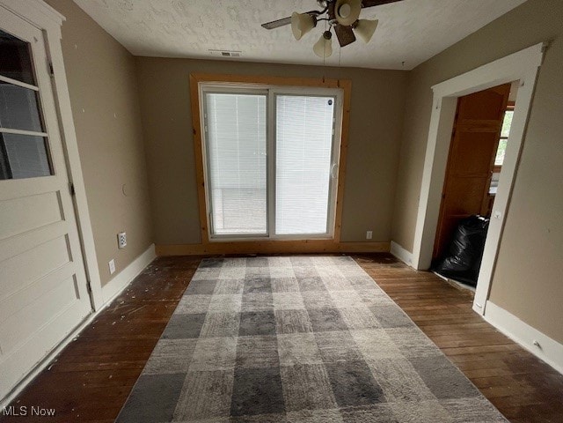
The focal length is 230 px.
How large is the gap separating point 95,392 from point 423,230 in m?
3.19

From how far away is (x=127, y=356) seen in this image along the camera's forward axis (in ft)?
5.19

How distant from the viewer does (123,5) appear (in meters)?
1.80

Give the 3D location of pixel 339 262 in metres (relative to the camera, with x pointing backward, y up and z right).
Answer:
(-3.11, -0.68, 0.78)

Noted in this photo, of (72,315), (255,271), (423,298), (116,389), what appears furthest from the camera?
(255,271)

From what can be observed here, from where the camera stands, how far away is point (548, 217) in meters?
1.55

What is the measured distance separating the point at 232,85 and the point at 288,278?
242 centimetres

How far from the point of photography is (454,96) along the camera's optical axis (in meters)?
2.37

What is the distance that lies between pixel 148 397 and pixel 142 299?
1120 mm

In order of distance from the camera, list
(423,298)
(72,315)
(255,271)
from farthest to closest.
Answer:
(255,271) > (423,298) > (72,315)

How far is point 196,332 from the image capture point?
5.87 ft

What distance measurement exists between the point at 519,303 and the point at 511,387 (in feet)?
2.08

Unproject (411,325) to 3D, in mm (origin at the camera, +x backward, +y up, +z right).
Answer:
(-1903, -933, 1063)

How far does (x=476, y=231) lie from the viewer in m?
2.48

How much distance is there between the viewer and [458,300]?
7.45 ft

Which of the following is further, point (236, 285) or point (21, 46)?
point (236, 285)

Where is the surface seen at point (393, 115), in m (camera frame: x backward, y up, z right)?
(-3.10, 1.27, 1.50)

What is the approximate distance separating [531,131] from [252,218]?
9.25 ft

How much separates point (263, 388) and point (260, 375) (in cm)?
8

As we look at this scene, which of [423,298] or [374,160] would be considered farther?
[374,160]

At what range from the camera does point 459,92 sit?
88.9 inches

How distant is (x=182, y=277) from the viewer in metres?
2.66

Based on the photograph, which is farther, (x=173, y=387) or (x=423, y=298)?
(x=423, y=298)
